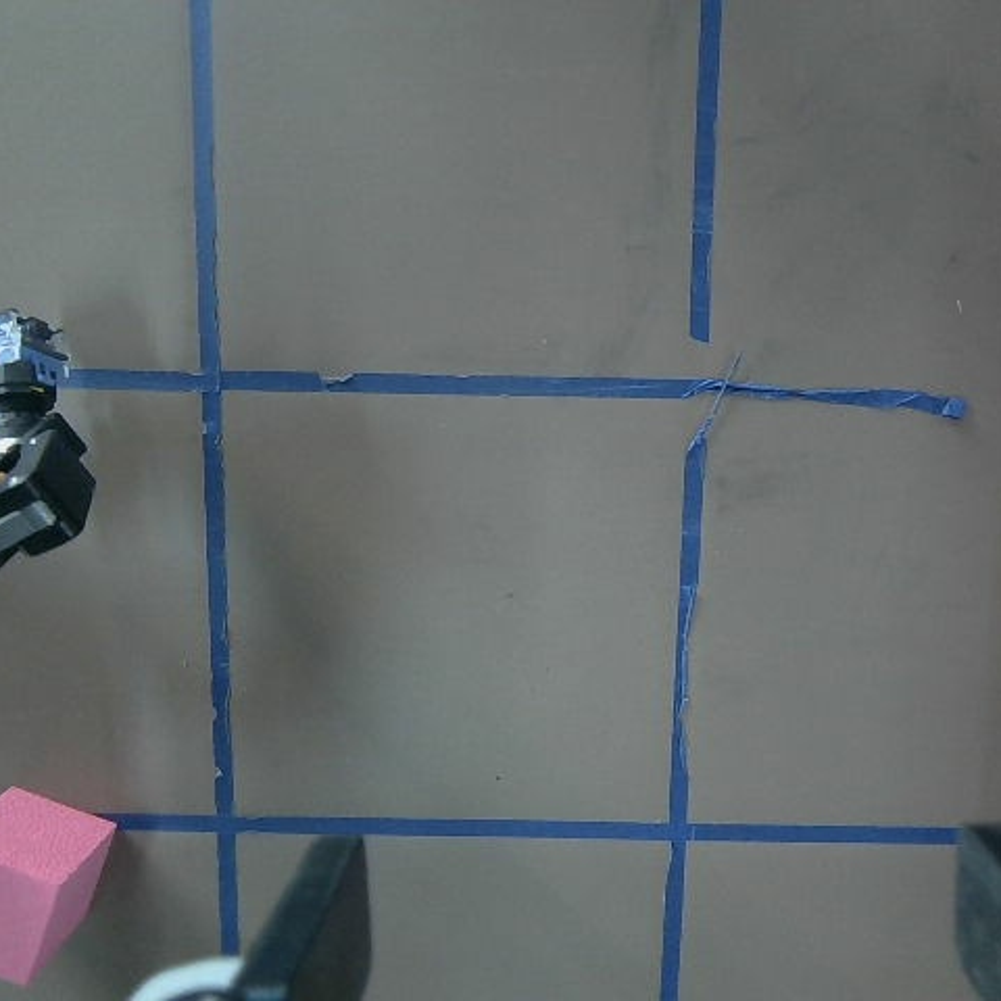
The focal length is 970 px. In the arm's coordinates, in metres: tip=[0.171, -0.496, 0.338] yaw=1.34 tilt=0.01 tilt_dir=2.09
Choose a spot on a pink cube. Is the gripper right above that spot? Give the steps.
Pink cube: pixel (17, 874)
Going straight down, the gripper lands at: (606, 554)
Gap right in the picture ≈ -0.285 m
Gap up in the picture ≈ -0.140 m
Picture right, in the arm's axes = (cos(yaw), sin(yaw)) = (cos(1.34), sin(1.34)) = (0.229, 0.973)
Picture up, in the arm's axes = (-sin(yaw), cos(yaw)) = (-0.973, 0.229)
Move = gap right × picture right + gap up × picture up = -0.285 × (0.229, 0.973) + (-0.140) × (-0.973, 0.229) = (0.071, -0.309) m
Goal = tip + move = (0.171, -0.496) + (0.071, -0.309) = (0.242, -0.805) m
Distance to move = √(0.071² + (-0.309)²) = 0.317 m
Lined up (within 0.02 m)? 0.317 ≥ 0.02, so no
